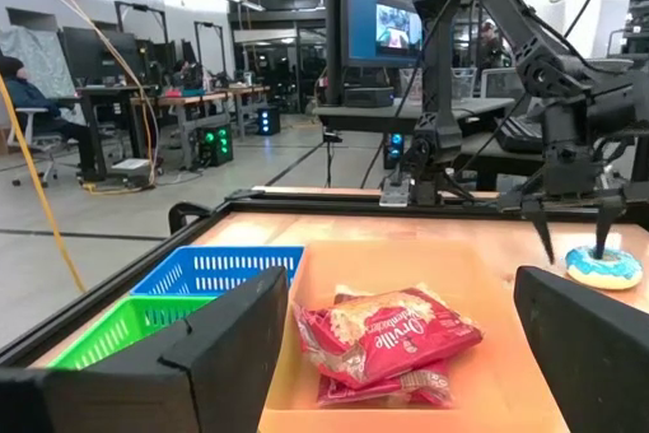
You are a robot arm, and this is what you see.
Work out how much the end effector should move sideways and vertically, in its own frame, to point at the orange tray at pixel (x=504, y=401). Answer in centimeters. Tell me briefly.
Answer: Move 10.2 centimeters to the right and 19.9 centimeters down.
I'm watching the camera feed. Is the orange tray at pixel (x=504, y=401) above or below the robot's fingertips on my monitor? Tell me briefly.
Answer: In the image, the orange tray at pixel (x=504, y=401) is below the robot's fingertips.
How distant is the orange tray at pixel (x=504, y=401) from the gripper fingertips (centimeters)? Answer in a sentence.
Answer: From the fingertips, the distance to the orange tray at pixel (x=504, y=401) comes to 27.3 centimeters.
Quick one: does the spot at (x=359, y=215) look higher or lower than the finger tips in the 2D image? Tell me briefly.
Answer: The spot at (x=359, y=215) is higher in the 2D image.
